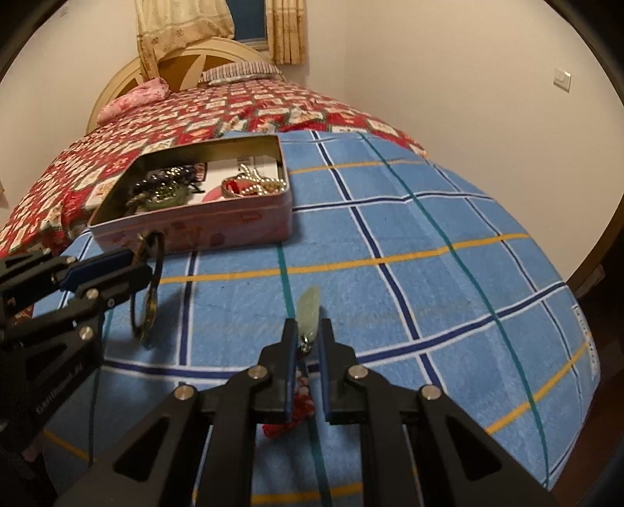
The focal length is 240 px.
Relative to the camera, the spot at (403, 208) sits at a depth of twenty-three centimetres.
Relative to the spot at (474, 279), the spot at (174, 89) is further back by one hundred twenty-six centimetres.
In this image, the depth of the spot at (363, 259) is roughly nineteen centimetres.
